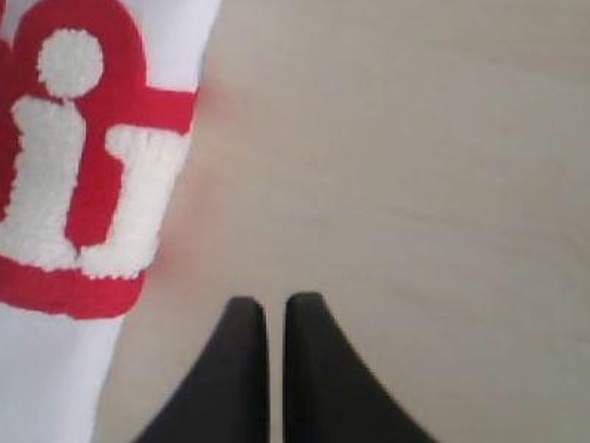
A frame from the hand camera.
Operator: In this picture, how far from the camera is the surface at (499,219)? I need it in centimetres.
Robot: Looks like 18.1 cm.
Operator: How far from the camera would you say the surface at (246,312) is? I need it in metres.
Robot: 0.111 m.
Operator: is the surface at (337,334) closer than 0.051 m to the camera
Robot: Nope
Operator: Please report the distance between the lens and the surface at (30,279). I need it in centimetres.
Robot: 21.3 cm, roughly.
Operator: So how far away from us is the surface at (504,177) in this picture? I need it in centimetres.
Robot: Estimated at 17.8 cm.
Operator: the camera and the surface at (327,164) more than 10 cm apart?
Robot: Yep
